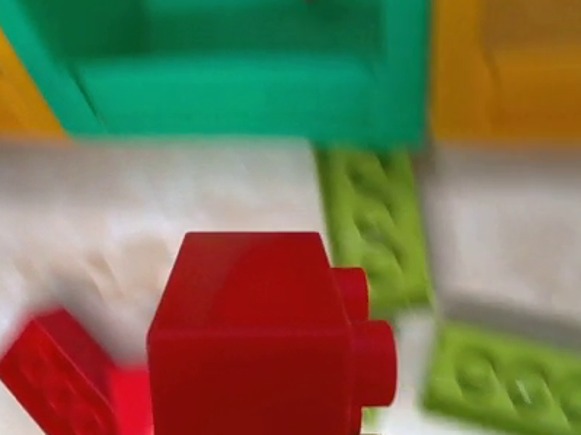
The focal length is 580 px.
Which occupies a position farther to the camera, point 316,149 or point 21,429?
point 21,429

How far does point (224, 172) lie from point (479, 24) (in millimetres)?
110

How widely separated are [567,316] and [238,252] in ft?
0.490

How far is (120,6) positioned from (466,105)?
127 mm

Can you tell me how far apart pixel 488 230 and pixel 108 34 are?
145 mm

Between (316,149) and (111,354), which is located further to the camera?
(111,354)

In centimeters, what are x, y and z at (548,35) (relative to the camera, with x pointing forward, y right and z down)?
(18.3, 8.0, -5.7)

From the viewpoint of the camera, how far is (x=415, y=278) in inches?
7.40

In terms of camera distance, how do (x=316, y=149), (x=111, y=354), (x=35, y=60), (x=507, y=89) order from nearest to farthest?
1. (x=507, y=89)
2. (x=35, y=60)
3. (x=316, y=149)
4. (x=111, y=354)

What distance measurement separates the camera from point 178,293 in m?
0.061

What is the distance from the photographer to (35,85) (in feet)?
0.595

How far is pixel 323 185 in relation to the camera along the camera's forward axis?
7.69 inches

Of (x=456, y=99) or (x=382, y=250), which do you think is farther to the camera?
(x=382, y=250)

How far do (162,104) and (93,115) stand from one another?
1.00 inches

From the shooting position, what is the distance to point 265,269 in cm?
6.8

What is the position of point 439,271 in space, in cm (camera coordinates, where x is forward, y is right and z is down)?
(19.6, 5.0, 1.8)

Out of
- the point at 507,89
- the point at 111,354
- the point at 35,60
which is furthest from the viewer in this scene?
the point at 111,354

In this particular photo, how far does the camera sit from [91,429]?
0.210m

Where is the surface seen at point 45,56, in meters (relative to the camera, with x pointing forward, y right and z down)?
(0.171, -0.073, -0.048)

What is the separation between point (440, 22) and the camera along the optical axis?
136 mm

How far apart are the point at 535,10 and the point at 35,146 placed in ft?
0.643

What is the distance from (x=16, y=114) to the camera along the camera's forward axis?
0.198m

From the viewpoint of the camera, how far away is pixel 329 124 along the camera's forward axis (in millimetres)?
170
